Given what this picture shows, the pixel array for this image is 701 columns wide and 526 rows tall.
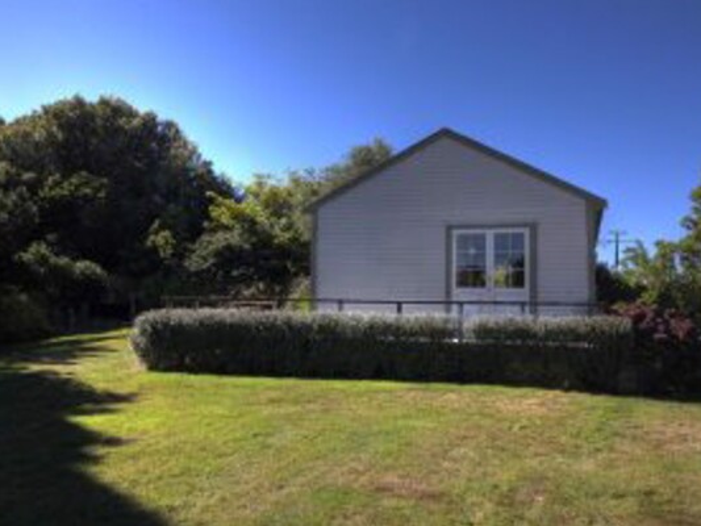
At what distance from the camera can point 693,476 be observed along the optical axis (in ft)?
23.2

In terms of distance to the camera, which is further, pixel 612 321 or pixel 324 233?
pixel 324 233

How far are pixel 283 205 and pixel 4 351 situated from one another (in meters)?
23.1

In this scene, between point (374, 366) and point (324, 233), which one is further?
point (324, 233)

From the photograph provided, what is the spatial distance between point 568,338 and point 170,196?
3477 cm

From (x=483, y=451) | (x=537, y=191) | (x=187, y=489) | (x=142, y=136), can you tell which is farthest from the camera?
(x=142, y=136)

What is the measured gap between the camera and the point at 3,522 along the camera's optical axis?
20.1 feet

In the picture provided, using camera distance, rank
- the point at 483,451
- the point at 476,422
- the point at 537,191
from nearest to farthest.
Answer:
the point at 483,451
the point at 476,422
the point at 537,191

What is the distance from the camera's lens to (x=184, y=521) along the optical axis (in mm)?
6014

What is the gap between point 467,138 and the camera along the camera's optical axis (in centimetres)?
1800

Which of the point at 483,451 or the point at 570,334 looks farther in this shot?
the point at 570,334

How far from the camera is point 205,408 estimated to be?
35.0 feet

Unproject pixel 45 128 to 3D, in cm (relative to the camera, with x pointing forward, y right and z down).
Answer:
(4377, -1575, -696)

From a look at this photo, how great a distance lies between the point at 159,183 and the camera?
44555mm

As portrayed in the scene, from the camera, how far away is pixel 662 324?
12.4 metres

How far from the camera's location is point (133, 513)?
621 centimetres

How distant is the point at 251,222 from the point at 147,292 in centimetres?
530

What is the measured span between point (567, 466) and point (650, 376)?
17.6 ft

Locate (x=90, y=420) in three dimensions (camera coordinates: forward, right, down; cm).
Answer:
(1016, -312, 188)

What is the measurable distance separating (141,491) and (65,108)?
41.3m

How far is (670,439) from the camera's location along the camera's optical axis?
28.3ft

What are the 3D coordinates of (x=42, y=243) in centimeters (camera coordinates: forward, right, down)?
(3335, -1210, -75)

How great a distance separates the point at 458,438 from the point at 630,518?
2.80 meters
